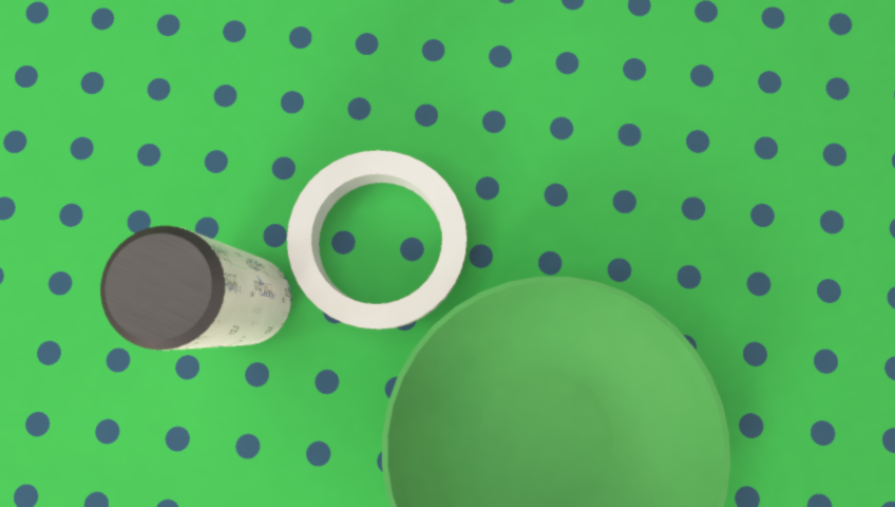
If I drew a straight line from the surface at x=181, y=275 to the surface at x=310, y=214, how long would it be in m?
0.12
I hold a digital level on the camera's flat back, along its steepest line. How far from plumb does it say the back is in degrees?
84
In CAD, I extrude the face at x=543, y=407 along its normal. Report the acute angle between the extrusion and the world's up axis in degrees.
0
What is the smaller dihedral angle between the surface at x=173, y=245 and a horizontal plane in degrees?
0
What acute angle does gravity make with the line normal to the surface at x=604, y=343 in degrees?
37
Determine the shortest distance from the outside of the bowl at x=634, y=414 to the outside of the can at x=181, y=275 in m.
0.08
